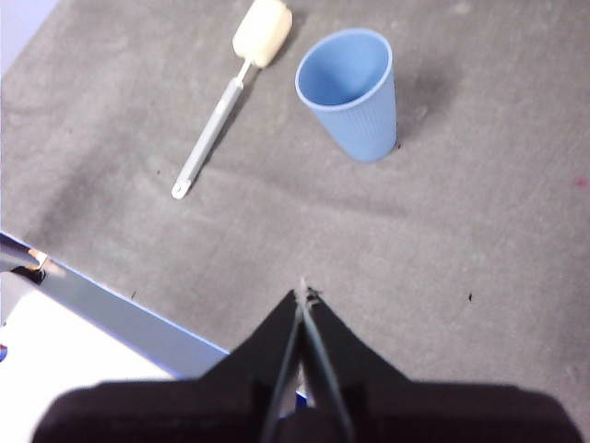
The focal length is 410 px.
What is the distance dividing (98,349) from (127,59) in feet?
1.42

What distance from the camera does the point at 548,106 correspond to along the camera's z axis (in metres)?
0.38

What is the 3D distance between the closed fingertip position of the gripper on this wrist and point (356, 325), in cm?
24.8

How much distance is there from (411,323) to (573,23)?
0.33 m

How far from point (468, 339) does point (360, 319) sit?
0.09 metres

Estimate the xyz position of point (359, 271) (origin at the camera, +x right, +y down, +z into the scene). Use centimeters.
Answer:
(5.3, 4.8, 38.6)

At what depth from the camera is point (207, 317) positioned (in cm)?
42.6

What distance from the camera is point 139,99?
59.8 centimetres

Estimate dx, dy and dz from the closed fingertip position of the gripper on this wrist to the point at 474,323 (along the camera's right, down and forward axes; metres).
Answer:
(0.138, 0.057, 0.202)

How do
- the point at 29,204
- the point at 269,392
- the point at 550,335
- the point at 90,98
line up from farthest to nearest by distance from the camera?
the point at 90,98 → the point at 29,204 → the point at 550,335 → the point at 269,392

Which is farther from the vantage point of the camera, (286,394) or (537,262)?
(537,262)

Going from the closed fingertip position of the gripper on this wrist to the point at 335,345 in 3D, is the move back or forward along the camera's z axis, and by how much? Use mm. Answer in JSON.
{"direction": "back", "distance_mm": 40}

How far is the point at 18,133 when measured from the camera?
0.68 metres

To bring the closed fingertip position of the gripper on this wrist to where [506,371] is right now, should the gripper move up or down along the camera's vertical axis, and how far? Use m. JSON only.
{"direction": "down", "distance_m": 0.088}

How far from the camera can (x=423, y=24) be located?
1.541 feet

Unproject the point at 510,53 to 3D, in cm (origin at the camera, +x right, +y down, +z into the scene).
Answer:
(20.7, -16.6, 41.6)

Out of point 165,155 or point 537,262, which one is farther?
point 165,155

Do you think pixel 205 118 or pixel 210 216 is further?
pixel 205 118

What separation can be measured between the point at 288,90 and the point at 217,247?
208 mm

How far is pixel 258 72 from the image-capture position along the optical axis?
0.54 metres

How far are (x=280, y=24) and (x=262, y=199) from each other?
223mm

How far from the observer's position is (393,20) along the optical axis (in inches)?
19.22

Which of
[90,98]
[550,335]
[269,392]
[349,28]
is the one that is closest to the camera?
[269,392]

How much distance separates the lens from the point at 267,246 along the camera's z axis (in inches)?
17.00

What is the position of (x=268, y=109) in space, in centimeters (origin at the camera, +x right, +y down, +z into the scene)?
(-4.1, -13.5, 50.5)

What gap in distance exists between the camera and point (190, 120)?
1.785 feet

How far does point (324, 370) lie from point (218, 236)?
0.38 meters
